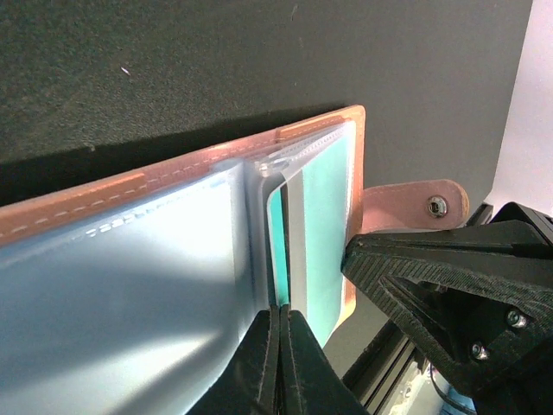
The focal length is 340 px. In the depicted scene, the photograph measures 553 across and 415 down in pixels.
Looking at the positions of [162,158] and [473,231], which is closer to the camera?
[162,158]

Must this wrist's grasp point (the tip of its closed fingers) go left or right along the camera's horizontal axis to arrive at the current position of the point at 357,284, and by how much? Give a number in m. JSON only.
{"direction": "right", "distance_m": 0.033}

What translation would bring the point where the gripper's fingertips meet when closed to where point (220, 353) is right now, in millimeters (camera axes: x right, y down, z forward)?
(-17, 8, 3)

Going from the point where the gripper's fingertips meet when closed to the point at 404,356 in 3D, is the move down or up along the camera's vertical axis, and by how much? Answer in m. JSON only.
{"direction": "down", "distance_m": 0.102}

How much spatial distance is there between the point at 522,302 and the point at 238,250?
0.325 feet

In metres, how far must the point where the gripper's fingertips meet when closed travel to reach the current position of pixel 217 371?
0.02

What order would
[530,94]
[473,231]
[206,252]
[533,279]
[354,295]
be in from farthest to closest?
[530,94], [354,295], [473,231], [533,279], [206,252]

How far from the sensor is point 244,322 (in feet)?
0.34

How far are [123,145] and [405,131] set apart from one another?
0.17 m

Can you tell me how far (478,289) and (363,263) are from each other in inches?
1.61

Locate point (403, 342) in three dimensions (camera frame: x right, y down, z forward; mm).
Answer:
(112, 117, 298)

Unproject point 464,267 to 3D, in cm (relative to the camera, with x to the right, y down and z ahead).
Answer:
(6.7, 2.1, 12.1)

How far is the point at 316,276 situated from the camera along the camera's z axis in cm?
12.4

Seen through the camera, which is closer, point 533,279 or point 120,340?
point 120,340

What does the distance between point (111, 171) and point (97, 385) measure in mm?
43

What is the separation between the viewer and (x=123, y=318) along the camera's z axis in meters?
0.07

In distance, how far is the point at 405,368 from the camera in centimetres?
32.2

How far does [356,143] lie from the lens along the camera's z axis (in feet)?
0.44

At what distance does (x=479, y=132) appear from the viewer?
14.52 inches

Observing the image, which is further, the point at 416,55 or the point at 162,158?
the point at 416,55

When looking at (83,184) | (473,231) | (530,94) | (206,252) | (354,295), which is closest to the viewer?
(83,184)

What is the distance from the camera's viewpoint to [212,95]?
0.277ft

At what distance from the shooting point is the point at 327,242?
0.13 m

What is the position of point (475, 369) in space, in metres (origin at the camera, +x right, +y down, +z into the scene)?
(0.079, 0.063, 0.134)

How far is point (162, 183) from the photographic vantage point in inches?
2.89

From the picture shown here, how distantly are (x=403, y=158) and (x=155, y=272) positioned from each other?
0.17 metres

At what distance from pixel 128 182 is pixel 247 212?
3.4 cm
